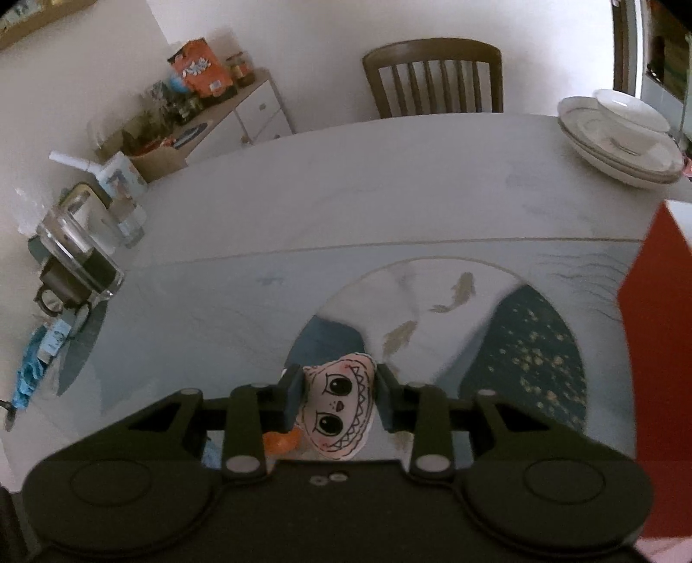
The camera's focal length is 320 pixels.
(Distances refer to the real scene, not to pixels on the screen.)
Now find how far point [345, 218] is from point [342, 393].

My estimate is 267 millimetres.

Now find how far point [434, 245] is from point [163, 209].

My estimate is 527 millimetres.

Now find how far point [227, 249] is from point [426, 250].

My estimate is 251 millimetres.

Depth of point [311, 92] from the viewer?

I'd say 1035 millimetres.

